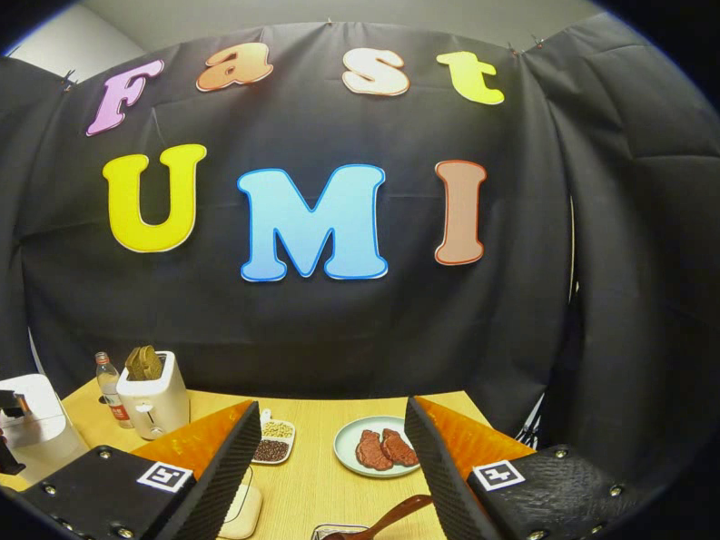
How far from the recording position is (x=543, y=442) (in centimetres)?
64.6

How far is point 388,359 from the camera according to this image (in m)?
0.717

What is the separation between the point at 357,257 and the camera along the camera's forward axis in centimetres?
67.6

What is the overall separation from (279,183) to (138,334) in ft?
1.962

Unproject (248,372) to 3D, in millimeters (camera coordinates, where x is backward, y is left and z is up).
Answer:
(-668, 284, -300)

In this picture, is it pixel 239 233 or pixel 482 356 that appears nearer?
pixel 239 233

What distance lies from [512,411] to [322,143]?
103.6 centimetres

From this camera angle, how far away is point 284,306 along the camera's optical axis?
66.5cm

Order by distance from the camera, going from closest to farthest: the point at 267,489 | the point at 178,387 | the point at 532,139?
the point at 267,489 → the point at 178,387 → the point at 532,139

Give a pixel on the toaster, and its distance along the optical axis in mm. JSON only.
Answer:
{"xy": [152, 394], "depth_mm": 397}

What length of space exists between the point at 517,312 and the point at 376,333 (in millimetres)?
404

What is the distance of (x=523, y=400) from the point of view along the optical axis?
0.732 metres

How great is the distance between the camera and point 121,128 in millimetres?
530

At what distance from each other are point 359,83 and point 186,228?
0.620 meters

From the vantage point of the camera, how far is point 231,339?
0.653 meters

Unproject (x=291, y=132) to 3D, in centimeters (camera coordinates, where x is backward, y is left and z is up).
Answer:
(-62.4, 15.7, 38.5)

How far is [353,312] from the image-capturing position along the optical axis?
2.263 ft
